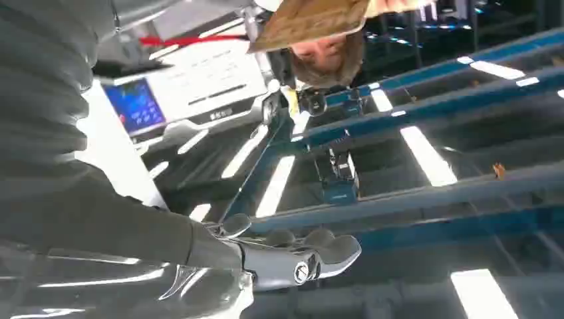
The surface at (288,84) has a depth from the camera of 2.00 m.
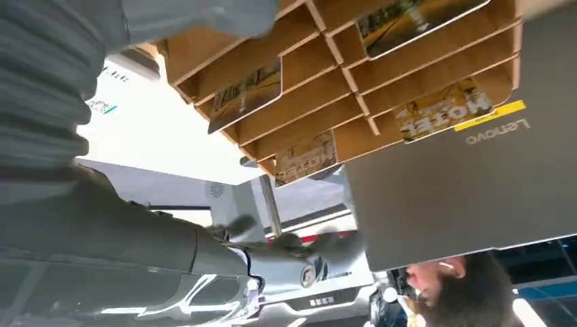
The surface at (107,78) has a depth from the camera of 0.25 m.
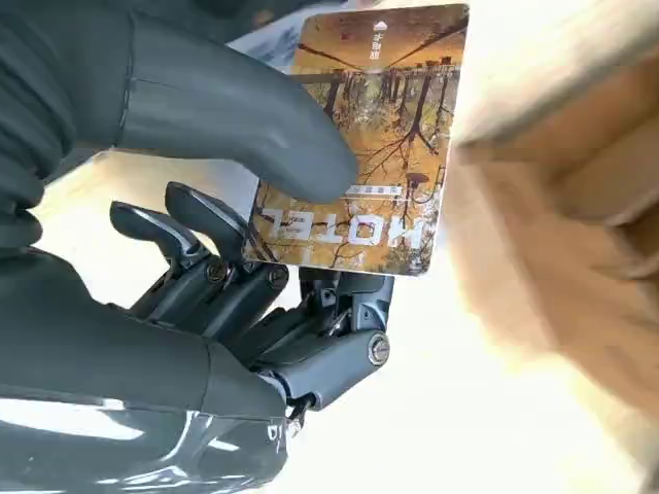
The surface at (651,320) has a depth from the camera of 0.19 m.
